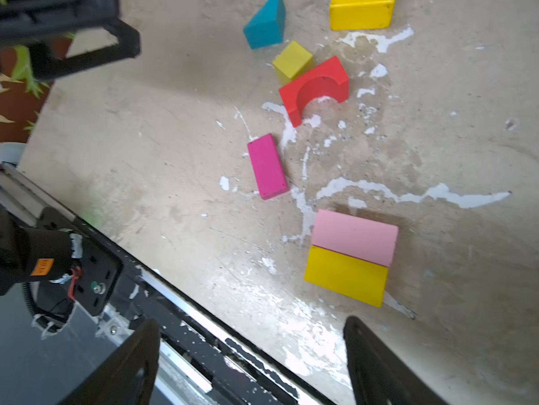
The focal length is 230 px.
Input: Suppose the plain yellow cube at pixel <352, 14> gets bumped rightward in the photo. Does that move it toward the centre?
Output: no
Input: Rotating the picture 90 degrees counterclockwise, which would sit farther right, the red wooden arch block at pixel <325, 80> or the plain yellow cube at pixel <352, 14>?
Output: the red wooden arch block
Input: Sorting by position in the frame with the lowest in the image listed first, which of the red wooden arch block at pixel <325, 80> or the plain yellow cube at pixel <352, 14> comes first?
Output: the red wooden arch block
